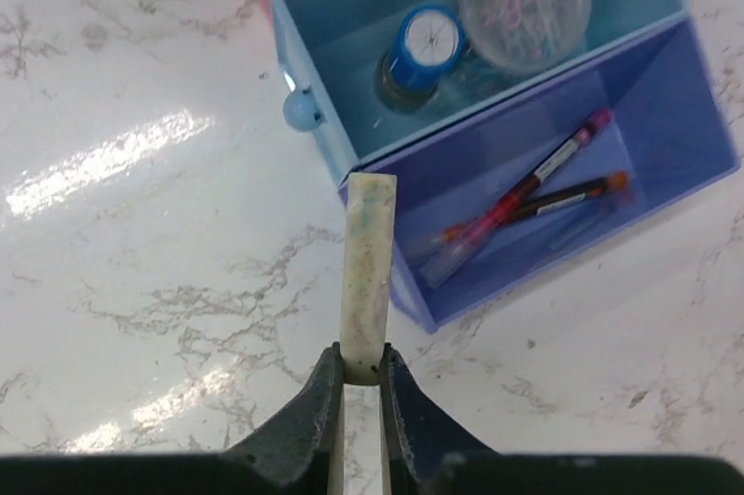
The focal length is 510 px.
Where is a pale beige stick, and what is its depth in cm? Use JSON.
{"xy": [370, 204], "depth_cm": 13.0}
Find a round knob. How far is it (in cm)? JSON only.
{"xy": [301, 112], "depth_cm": 23.4}
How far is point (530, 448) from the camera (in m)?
0.31
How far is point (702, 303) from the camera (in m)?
0.32
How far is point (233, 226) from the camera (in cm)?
27.4
